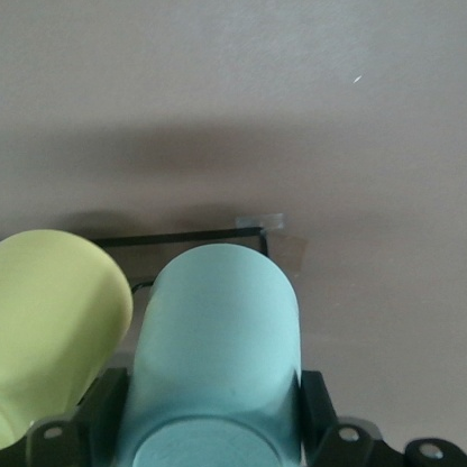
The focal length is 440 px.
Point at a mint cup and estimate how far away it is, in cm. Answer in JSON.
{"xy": [211, 356], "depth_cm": 12.9}
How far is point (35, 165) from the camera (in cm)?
26.8
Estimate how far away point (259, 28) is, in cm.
24.4
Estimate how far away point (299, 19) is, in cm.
24.2
